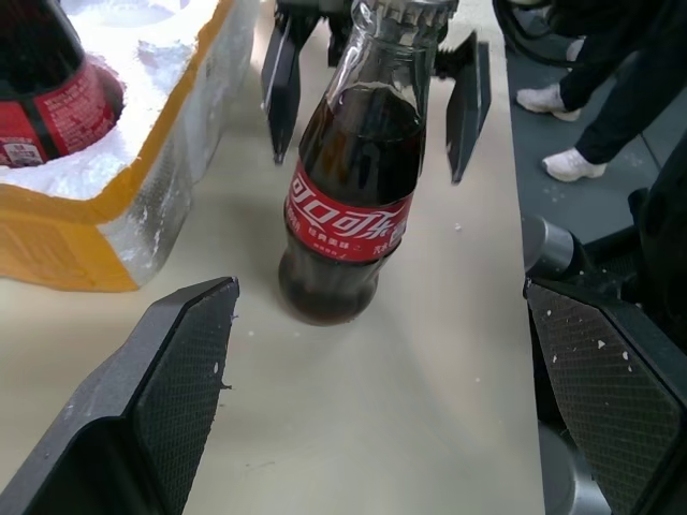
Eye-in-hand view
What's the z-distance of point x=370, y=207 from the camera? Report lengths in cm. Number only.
15.3

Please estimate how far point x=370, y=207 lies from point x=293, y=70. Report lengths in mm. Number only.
81

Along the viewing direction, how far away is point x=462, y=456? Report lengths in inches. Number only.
8.4

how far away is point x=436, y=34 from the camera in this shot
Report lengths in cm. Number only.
12.6

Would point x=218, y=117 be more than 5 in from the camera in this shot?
yep

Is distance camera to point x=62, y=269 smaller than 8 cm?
nope

